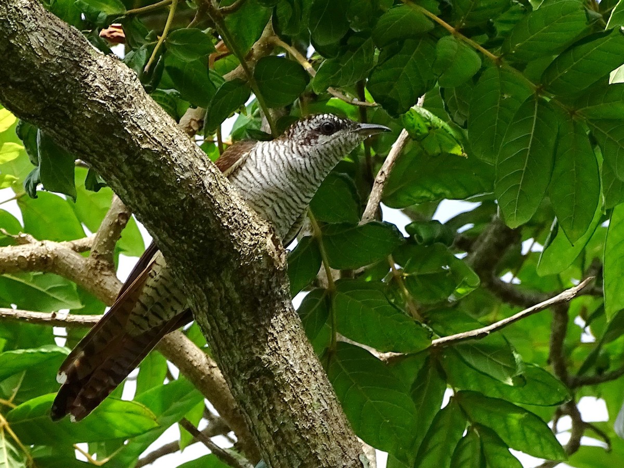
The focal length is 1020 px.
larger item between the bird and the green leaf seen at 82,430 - The bird
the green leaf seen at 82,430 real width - 3 cm
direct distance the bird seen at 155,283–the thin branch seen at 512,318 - 19 cm
